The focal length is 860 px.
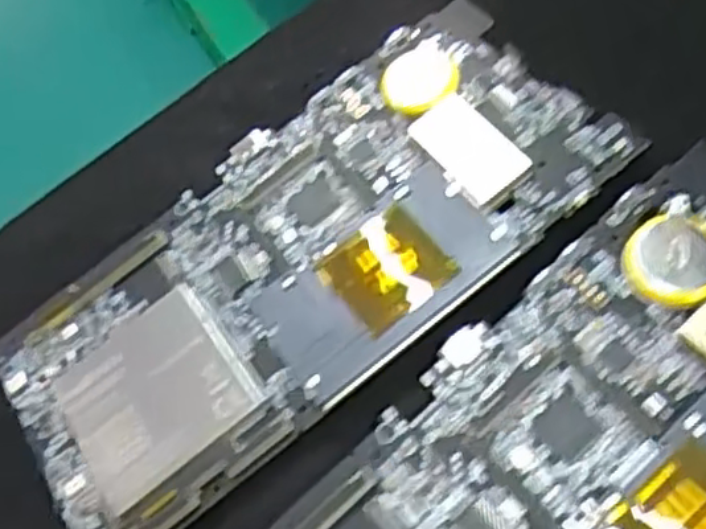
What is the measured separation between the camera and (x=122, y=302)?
219mm

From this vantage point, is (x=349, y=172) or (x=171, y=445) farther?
(x=349, y=172)

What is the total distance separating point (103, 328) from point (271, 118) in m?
0.07

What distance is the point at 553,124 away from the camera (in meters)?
0.21

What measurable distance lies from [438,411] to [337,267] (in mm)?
41

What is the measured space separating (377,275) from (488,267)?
25 millimetres

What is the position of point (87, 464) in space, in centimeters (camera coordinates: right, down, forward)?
(-6.1, 4.6, 20.1)

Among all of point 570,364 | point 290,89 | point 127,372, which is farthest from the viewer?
point 290,89

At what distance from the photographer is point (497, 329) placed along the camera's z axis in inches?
7.46

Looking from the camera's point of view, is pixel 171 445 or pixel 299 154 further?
pixel 299 154

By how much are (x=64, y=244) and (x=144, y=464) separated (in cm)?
7.4

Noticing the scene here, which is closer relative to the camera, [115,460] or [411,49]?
[115,460]

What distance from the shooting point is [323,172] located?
218 mm

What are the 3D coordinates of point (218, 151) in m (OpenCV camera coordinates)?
(-0.036, -0.031, 0.231)

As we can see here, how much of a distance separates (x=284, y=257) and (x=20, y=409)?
0.07m

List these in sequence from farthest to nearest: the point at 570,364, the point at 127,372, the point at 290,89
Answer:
the point at 290,89 > the point at 127,372 > the point at 570,364

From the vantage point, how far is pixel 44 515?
0.20 meters

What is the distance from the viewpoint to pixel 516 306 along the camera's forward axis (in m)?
0.19

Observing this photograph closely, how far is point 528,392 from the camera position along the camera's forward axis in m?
0.18

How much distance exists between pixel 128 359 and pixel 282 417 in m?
0.04

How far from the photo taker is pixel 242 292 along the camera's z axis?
8.25 inches

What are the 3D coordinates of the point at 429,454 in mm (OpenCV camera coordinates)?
(16, 39, 183)

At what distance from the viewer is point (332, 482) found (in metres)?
0.19
